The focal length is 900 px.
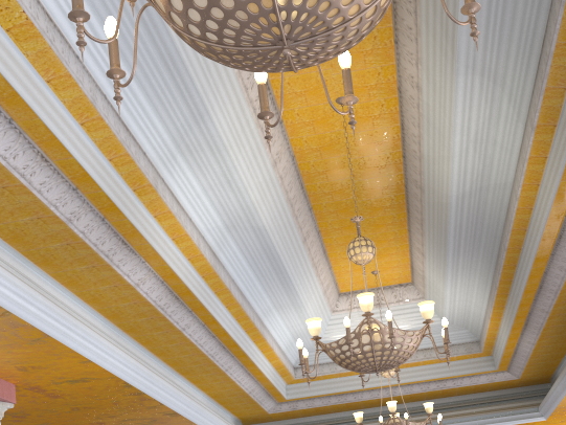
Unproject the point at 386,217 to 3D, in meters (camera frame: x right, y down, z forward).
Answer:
(1.03, 0.06, 9.11)

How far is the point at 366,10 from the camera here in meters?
2.51

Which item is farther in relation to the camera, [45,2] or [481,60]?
[481,60]

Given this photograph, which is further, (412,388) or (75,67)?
(412,388)

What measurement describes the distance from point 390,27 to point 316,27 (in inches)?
152

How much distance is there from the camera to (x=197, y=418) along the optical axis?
29.8 feet

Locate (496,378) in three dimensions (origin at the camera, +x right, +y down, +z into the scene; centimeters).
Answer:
(282, 214, 1160)

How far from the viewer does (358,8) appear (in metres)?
2.51

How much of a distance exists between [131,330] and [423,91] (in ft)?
10.4

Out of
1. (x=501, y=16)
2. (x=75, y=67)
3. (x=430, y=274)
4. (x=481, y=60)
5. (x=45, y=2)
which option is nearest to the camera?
(x=45, y=2)

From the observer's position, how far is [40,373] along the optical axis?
6.65m

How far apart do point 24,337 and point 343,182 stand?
3.47 metres

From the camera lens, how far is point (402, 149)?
7.78 metres

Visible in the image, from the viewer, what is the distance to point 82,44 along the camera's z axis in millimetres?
2453

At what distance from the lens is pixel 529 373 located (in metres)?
11.3

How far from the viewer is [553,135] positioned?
591cm

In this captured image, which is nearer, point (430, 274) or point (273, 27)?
point (273, 27)

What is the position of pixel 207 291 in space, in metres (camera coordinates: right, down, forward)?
(-0.65, 0.68, 7.86)

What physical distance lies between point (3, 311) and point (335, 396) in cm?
711

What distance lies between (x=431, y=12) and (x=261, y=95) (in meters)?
2.80

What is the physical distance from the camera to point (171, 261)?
268 inches

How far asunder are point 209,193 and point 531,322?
4071mm

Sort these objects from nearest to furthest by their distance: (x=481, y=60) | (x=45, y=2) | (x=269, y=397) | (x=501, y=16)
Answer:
(x=45, y=2)
(x=501, y=16)
(x=481, y=60)
(x=269, y=397)
